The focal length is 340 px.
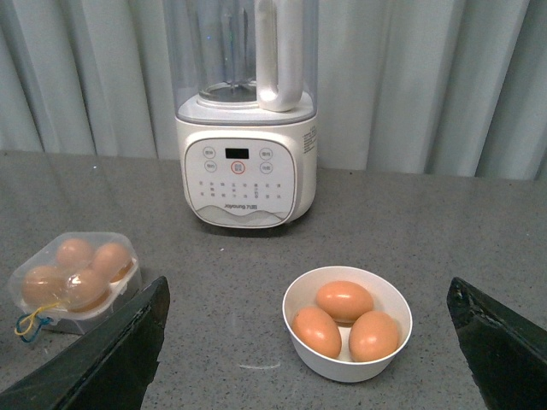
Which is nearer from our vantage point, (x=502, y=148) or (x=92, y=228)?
(x=92, y=228)

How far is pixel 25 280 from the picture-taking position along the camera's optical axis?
35.3 cm

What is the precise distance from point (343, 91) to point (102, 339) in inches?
26.18

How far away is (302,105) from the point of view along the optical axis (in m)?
0.459

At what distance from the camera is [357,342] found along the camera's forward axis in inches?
12.10

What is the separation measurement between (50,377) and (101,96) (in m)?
0.793

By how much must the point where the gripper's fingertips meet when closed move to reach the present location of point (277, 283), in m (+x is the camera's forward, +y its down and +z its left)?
(0.325, 0.069, 0.004)

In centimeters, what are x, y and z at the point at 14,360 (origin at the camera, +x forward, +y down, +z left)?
(33.6, 15.1, 25.9)

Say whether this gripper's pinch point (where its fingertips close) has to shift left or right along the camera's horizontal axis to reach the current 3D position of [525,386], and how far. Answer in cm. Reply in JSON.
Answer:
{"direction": "right", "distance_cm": 4.7}

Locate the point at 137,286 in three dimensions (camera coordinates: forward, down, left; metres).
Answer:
(0.412, 0.094, 0.166)

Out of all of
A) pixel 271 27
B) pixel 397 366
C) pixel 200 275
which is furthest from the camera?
pixel 200 275

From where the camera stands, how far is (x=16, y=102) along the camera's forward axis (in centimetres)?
75.8

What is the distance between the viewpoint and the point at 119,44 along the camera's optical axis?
653 mm

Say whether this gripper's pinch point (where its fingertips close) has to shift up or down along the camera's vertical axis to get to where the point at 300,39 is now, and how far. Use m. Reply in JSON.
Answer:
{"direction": "up", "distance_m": 0.222}

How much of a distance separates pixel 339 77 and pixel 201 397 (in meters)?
0.577

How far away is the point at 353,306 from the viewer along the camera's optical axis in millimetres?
345

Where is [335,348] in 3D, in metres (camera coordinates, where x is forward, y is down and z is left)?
(0.304, 0.124, -0.055)

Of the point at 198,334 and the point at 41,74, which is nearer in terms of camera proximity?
the point at 198,334

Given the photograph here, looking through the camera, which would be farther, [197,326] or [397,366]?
[197,326]

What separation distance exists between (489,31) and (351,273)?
1.689 feet

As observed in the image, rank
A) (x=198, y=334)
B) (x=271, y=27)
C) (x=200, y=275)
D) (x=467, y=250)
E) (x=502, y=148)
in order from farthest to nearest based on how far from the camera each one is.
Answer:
(x=502, y=148)
(x=467, y=250)
(x=200, y=275)
(x=271, y=27)
(x=198, y=334)

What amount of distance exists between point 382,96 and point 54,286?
620mm

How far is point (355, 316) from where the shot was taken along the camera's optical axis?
345 mm

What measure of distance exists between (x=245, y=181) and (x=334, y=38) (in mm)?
349

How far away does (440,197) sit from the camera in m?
0.617

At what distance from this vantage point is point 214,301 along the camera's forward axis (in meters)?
0.401

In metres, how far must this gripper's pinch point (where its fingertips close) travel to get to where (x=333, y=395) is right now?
0.250
